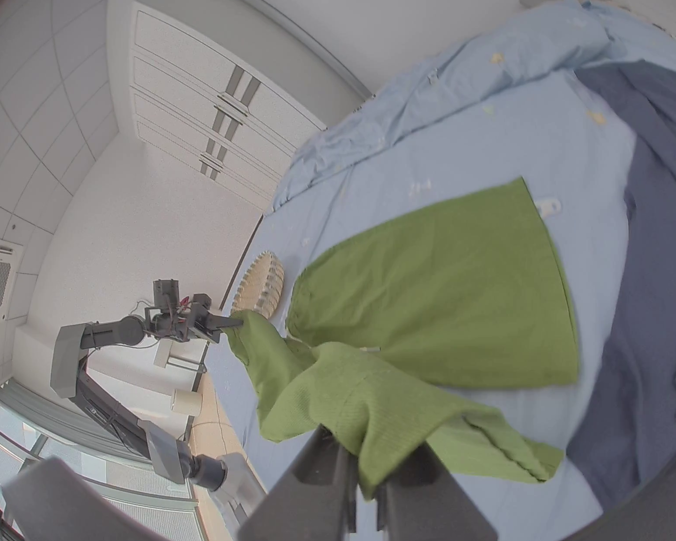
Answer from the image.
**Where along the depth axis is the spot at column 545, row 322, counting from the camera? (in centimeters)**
16.4 cm.

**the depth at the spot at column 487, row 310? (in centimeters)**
About 21.8 cm from the camera.

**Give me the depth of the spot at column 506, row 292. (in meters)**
Roughly 0.209 m from the viewpoint.

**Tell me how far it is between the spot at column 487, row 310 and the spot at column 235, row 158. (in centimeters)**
About 214.0 cm, straight-line.

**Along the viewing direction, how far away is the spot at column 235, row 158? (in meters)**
Close to 1.777 m.

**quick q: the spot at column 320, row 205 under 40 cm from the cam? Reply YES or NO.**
NO.

